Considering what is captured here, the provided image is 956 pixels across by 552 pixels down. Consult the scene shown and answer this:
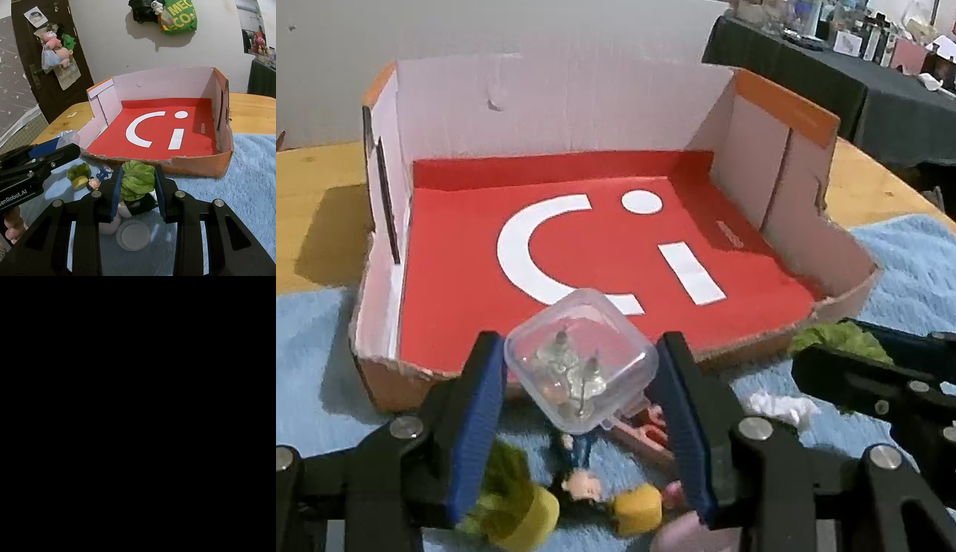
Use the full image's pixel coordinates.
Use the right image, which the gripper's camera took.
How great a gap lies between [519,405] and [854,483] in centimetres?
16.2

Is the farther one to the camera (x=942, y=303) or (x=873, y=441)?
(x=942, y=303)

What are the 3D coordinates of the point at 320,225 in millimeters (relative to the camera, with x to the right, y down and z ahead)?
(-226, -34, 292)

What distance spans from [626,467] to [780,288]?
0.159 meters

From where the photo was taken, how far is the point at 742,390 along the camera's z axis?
230mm

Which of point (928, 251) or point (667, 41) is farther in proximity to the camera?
point (667, 41)

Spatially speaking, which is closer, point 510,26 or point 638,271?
point 638,271

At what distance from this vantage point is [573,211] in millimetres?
337

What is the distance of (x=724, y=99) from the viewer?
1.177ft

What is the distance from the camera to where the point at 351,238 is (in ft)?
0.944

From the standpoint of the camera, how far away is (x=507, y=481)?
150 millimetres

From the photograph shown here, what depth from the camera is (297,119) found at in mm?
1053

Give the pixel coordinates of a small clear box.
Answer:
(582, 371)

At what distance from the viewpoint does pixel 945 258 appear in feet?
1.197

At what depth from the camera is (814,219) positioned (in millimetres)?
291

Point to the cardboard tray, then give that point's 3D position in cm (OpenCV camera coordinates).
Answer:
(786, 131), at (12.6, -10.2, 30.2)

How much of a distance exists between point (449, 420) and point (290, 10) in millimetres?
1371

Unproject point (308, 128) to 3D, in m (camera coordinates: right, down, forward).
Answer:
(-0.932, -0.428, 1.087)

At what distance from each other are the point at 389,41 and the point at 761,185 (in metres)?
1.160
